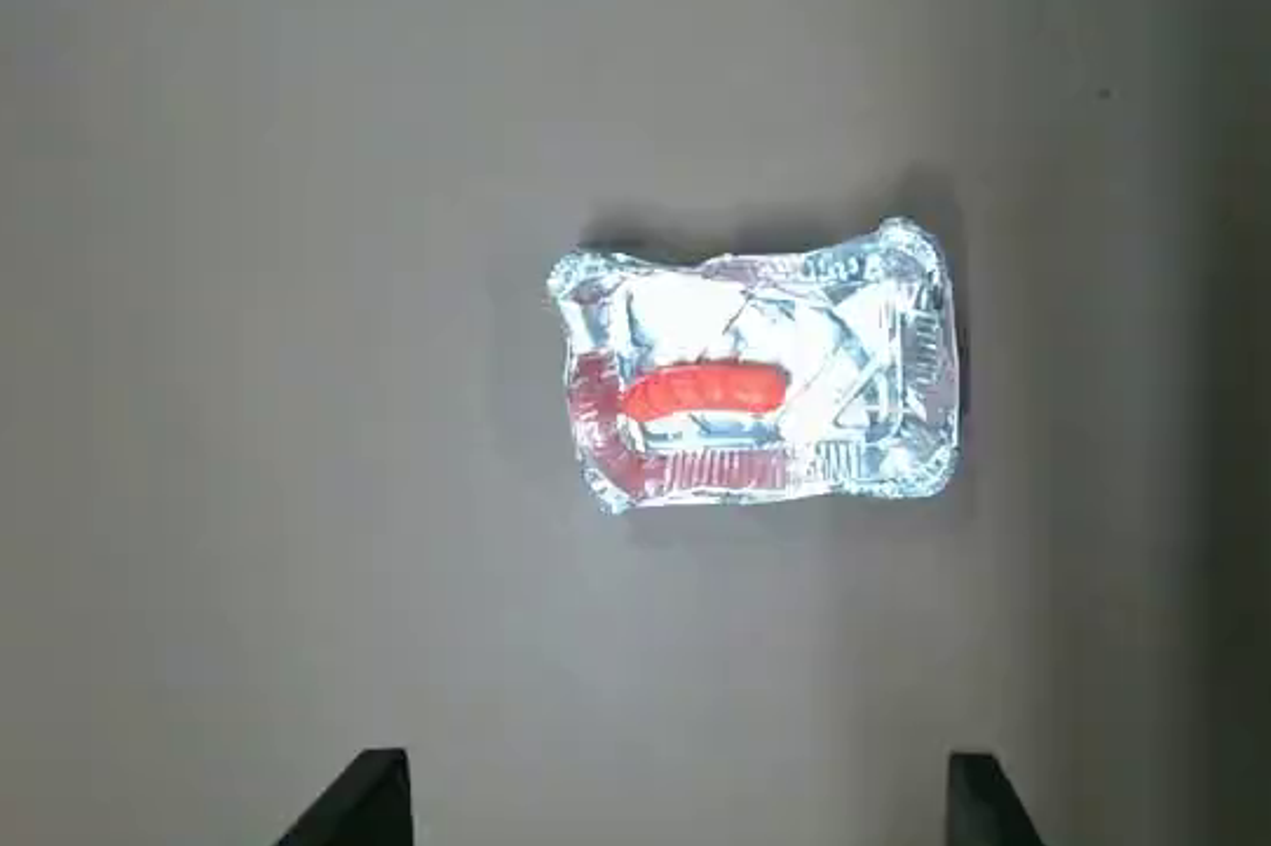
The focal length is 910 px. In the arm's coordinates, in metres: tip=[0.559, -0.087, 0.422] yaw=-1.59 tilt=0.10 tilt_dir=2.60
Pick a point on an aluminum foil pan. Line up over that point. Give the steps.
Aluminum foil pan: pixel (793, 376)
Spot straight below the gripper: (766, 408)
Offset right in the picture: about 0.017 m
Offset up in the picture: about 0.019 m
Picture right, in the arm's axes = (cos(yaw), sin(yaw)) = (cos(-1.59), sin(-1.59)) = (-0.019, -1.000)
Picture up, in the arm's axes = (-sin(yaw), cos(yaw)) = (1.000, -0.019)
Move = offset right * picture right + offset up * picture up = 0.017 * (-0.019, -1.000) + 0.019 * (1.000, -0.019) = (0.019, -0.017) m
New position = tip + move = (0.559, -0.087) + (0.019, -0.017) = (0.578, -0.104) m
Distance to move = sqrt(0.019^2 + (-0.017)^2) = 0.025 m
Lined up already (within 0.02 m)? 0.025 >= 0.02, so no
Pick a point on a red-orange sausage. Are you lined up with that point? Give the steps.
Red-orange sausage: pixel (695, 387)
Spot straight below the gripper: (766, 408)
Offset right in the picture: about -0.043 m
Offset up in the picture: about 0.013 m
Picture right, in the arm's axes = (cos(yaw), sin(yaw)) = (cos(-1.59), sin(-1.59)) = (-0.019, -1.000)
Picture up, in the arm's axes = (-sin(yaw), cos(yaw)) = (1.000, -0.019)
Move = offset right * picture right + offset up * picture up = -0.043 * (-0.019, -1.000) + 0.013 * (1.000, -0.019) = (0.014, 0.043) m
New position = tip + move = (0.559, -0.087) + (0.014, 0.043) = (0.573, -0.044) m
Distance to move = sqrt(0.014^2 + 0.043^2) = 0.045 m
Lined up (within 0.02 m)? 0.045 >= 0.02, so no
